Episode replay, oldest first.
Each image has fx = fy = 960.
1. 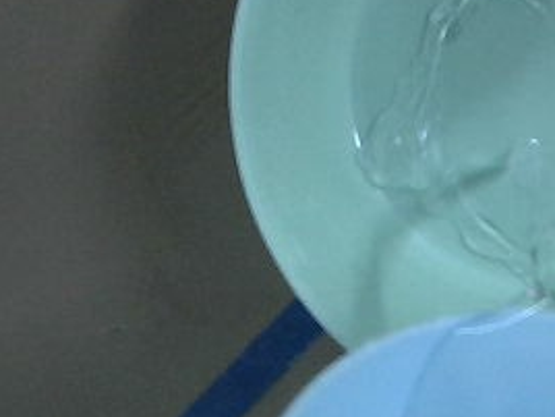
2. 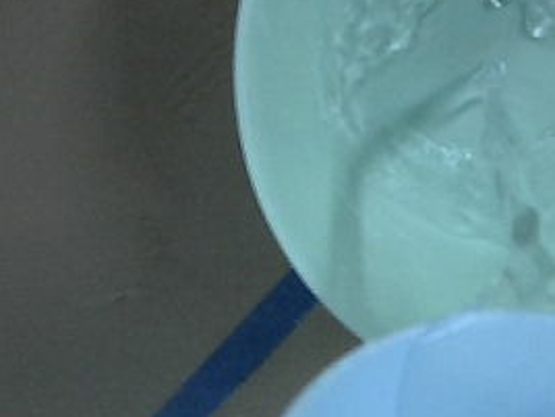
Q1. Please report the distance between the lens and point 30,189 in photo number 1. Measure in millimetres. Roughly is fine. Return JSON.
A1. {"estimate_mm": 215}

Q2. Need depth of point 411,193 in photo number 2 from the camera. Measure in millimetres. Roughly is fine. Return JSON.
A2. {"estimate_mm": 198}

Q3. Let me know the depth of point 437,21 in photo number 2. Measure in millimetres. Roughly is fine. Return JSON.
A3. {"estimate_mm": 188}

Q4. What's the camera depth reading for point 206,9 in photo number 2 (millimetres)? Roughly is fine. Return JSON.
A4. {"estimate_mm": 197}

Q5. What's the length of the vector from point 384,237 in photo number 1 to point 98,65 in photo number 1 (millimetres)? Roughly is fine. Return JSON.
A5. {"estimate_mm": 71}

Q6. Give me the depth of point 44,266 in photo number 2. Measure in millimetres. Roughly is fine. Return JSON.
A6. {"estimate_mm": 219}

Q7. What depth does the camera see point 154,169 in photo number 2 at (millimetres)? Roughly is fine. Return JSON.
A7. {"estimate_mm": 209}

